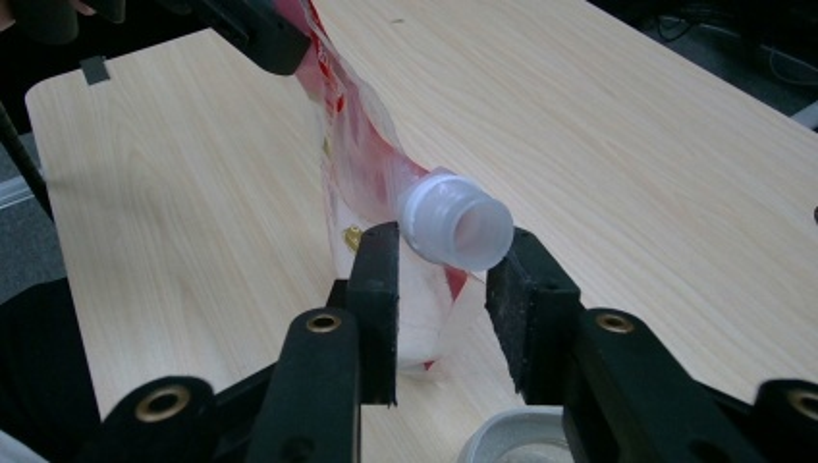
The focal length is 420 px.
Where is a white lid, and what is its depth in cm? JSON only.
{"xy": [456, 222], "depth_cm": 8.1}
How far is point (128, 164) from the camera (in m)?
0.358
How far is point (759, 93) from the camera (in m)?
1.349
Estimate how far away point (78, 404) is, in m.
0.317
